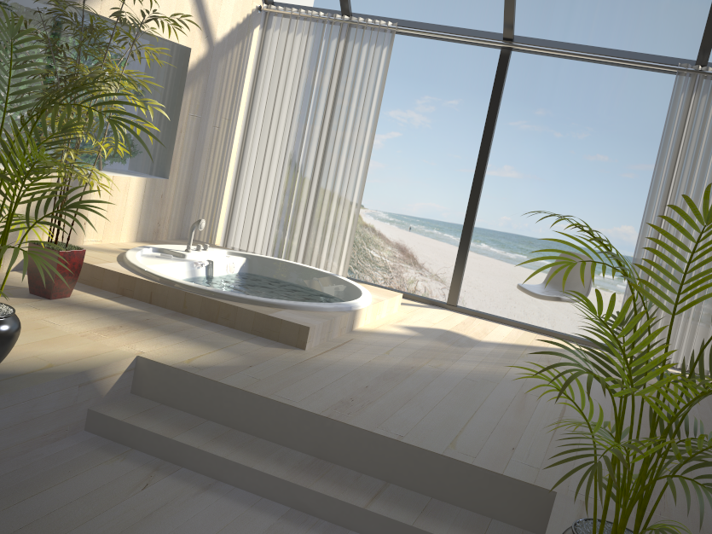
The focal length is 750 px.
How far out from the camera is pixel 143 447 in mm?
3030

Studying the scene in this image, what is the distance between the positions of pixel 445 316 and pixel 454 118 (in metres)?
10.7

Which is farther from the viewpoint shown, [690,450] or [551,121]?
[551,121]

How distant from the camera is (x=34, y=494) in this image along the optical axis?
257cm

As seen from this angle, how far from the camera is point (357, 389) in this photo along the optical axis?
3.48 m

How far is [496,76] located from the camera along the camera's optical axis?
565 centimetres

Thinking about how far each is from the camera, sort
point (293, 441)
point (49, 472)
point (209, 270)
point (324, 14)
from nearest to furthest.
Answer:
point (49, 472) → point (293, 441) → point (209, 270) → point (324, 14)

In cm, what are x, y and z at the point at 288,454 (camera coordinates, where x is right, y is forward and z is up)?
(-27, 305, -74)

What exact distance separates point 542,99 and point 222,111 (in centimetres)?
1077

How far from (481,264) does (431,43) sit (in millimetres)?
4754

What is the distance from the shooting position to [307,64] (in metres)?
6.09

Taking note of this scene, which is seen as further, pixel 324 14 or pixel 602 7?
pixel 602 7

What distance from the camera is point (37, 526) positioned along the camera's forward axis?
2.39 metres

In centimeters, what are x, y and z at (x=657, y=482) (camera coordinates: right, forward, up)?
(121, 305, -86)

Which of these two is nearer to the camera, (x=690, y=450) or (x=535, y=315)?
(x=690, y=450)

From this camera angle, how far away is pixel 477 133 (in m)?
15.6

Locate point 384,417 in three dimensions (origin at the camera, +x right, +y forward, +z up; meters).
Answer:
(0.12, 3.17, -0.62)

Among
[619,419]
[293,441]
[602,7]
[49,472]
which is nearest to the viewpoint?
[619,419]

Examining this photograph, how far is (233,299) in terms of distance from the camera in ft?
13.7

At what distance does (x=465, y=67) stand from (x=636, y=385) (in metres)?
14.3

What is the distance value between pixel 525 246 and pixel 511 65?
377cm

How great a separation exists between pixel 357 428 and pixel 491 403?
939 millimetres

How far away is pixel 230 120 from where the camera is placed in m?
6.19
